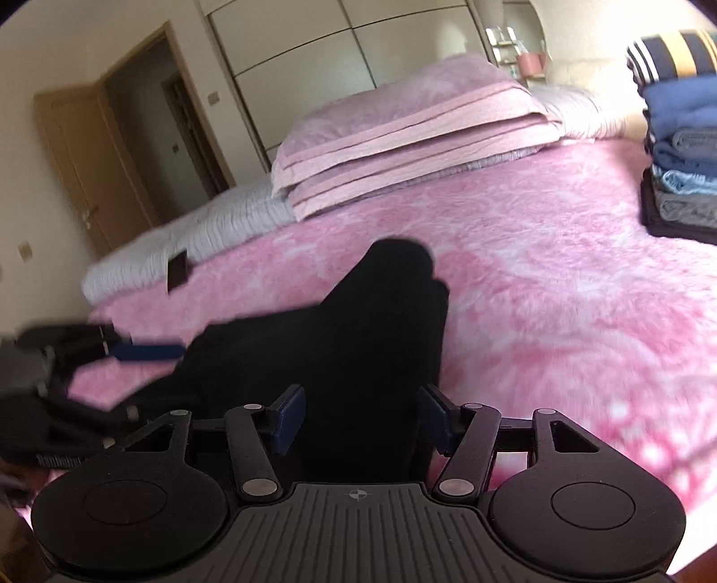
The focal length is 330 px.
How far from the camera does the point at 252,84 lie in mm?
1680

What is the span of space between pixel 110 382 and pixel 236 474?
59.9 centimetres

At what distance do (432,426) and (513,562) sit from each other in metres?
0.066

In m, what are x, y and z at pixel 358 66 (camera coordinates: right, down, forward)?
(0.029, -1.469, 1.639)

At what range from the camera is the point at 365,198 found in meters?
0.839

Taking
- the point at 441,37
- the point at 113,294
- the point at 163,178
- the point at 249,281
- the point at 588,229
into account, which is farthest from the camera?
the point at 163,178

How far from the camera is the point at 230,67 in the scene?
160.9 cm

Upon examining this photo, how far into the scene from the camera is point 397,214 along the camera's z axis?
2.195 ft

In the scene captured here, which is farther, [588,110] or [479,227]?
[588,110]

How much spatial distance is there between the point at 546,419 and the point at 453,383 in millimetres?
183

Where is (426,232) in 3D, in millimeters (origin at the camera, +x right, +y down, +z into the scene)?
(122, -126, 543)

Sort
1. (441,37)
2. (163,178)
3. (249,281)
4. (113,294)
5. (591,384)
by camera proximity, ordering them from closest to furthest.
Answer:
(591,384)
(249,281)
(113,294)
(441,37)
(163,178)

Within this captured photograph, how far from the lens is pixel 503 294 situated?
32.9cm

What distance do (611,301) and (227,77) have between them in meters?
2.269

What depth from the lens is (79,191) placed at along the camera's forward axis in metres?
1.374

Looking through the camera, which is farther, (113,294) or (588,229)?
(113,294)

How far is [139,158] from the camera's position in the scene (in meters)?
2.362

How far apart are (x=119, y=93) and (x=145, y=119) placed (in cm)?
41.3

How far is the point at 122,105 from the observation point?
81.05 inches

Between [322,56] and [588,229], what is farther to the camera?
[322,56]

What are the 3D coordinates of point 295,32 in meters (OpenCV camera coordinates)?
(-0.359, -1.693, 1.496)

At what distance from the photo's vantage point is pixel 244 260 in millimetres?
768

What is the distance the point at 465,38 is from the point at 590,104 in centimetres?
138.9
